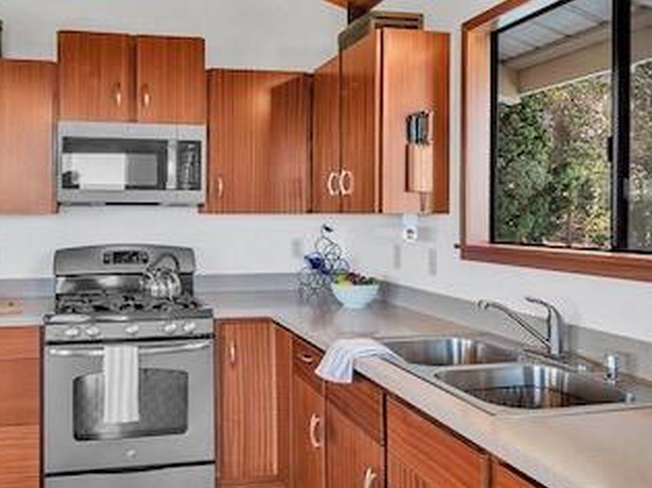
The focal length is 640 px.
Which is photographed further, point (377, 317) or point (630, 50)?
point (377, 317)

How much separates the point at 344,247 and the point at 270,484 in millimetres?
1395

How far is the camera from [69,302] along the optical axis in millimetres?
2977

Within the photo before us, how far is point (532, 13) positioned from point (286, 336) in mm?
1644

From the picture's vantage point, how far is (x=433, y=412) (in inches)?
64.8

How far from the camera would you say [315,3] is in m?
3.74

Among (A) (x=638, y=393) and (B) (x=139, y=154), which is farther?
(B) (x=139, y=154)

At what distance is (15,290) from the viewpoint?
10.5 feet

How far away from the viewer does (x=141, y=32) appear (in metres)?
3.42

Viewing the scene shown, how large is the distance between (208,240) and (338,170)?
0.90m

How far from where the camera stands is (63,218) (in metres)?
3.29

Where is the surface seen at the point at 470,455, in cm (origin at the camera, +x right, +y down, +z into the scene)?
(31, 47, 152)

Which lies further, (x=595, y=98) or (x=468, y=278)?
(x=468, y=278)

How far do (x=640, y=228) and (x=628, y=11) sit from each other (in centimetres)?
68

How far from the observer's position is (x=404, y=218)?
3262 mm

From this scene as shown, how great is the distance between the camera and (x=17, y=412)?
2682 mm

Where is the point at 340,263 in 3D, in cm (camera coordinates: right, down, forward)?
(6, 11, 377)

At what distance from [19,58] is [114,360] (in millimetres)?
1694

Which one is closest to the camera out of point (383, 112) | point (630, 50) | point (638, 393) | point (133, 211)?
point (638, 393)

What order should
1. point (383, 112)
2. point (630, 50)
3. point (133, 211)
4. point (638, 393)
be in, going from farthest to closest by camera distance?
point (133, 211)
point (383, 112)
point (630, 50)
point (638, 393)

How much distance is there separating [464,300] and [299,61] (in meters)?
1.74

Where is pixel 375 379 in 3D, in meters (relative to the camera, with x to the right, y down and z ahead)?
(0.13, 0.40, 1.98)

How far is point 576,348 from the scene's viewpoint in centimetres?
218
